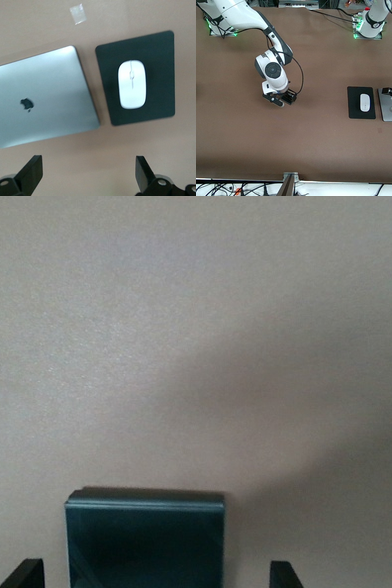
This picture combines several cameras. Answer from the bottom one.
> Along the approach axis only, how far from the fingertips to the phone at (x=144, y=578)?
Around 1.6 cm to go.
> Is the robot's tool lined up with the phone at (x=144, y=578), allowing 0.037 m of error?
yes
